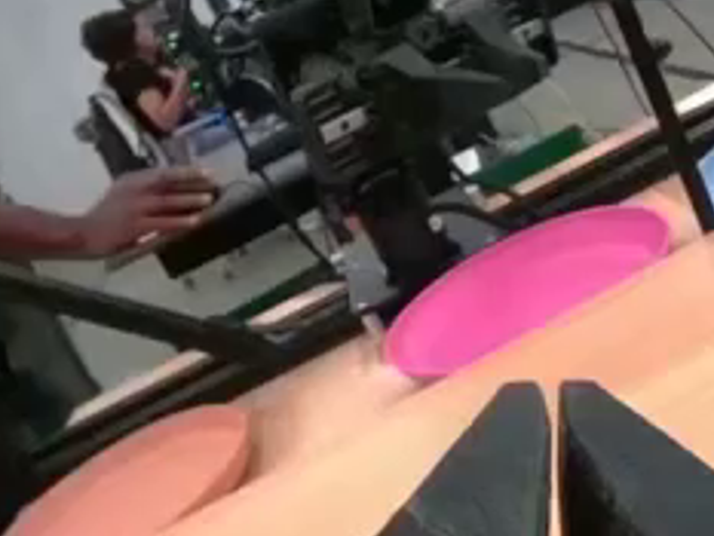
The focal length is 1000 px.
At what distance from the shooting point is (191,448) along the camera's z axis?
70.0 cm

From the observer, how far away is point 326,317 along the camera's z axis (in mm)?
775

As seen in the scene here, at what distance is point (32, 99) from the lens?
13.887 ft

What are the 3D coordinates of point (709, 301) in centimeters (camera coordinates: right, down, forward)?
(16.2, 1.5, 44.1)

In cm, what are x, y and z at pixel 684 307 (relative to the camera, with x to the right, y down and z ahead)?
(15.2, 1.8, 44.6)

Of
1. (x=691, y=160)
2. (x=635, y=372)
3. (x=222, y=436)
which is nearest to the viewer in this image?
(x=635, y=372)

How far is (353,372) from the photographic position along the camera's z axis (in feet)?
2.27

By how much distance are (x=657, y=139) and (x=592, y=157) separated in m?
0.06

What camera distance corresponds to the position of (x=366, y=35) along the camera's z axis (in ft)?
1.97

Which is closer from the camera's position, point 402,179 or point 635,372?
point 635,372

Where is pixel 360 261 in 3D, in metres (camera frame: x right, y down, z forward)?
(0.005, -0.005, 0.779)

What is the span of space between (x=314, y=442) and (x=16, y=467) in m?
0.29

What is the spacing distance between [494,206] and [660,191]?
5.65 inches

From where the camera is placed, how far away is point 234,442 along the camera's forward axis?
66.2 centimetres

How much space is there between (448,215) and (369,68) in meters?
0.24

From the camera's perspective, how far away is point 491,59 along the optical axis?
59.6cm

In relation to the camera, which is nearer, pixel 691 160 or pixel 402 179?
pixel 691 160

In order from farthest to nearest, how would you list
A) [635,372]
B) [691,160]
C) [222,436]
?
[222,436], [691,160], [635,372]

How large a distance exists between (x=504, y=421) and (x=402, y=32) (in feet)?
1.73

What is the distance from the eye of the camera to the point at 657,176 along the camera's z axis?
0.77 m

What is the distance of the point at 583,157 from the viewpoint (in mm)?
861

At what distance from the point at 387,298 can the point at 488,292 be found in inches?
4.62
